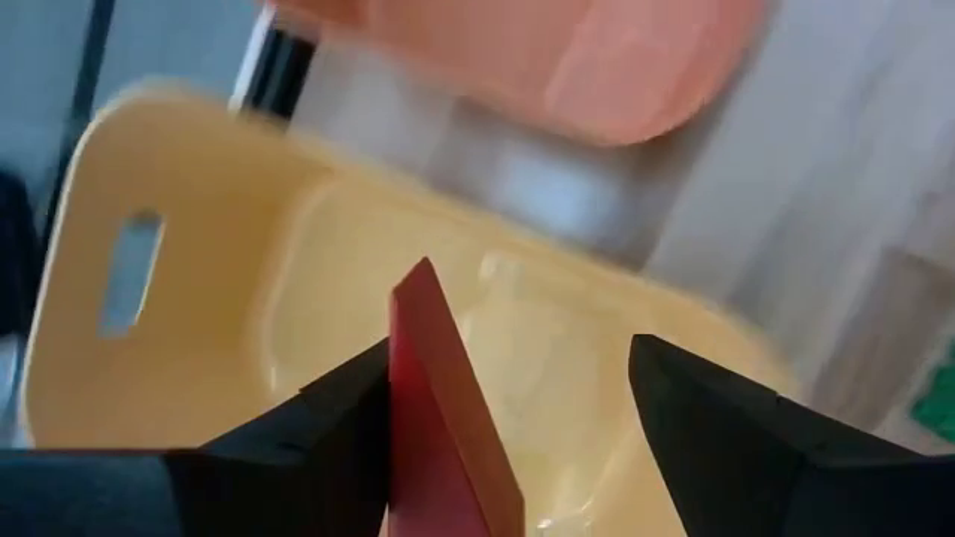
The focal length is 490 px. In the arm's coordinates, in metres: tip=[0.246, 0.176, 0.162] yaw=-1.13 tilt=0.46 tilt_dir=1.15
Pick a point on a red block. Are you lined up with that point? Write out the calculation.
Red block: pixel (448, 396)
Going straight down, the gripper lands at: (592, 307)
Offset right in the image ≈ -0.008 m
Offset up in the image ≈ -0.002 m
Image right, in the arm's axes = (cos(yaw), sin(yaw)) = (cos(-1.13), sin(-1.13)) = (0.427, -0.904)
Image up, in the arm's axes = (-sin(yaw), cos(yaw)) = (0.904, 0.427)
Move = offset right * image right + offset up * image up = -0.008 * (0.427, -0.904) + (-0.002) * (0.904, 0.427) = (-0.005, 0.006) m
Goal = tip + move = (0.246, 0.176) + (-0.005, 0.006) = (0.241, 0.182) m
Distance to move = sqrt((-0.005)^2 + 0.006^2) = 0.008 m
Lined up (within 0.02 m)? 0.008 < 0.02, so yes
